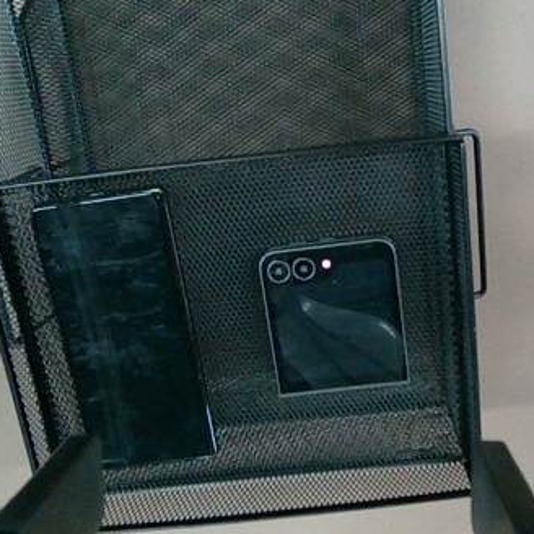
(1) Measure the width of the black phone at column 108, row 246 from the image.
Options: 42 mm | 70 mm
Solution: 70 mm
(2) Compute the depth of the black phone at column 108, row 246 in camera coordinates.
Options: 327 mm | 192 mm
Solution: 327 mm
